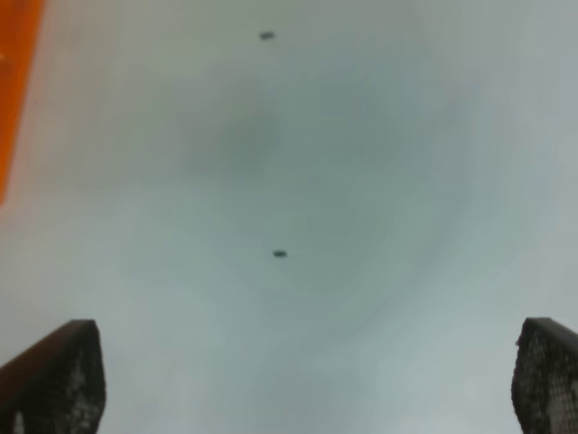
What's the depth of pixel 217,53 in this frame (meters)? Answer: approx. 0.311 meters
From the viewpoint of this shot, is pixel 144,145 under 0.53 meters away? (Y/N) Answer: Y
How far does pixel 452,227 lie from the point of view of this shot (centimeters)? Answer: approx. 31.2 centimeters
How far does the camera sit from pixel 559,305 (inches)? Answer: approx. 12.3 inches
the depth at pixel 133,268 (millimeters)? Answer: approx. 319 millimeters
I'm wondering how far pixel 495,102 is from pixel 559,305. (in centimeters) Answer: approx. 12.1 centimeters
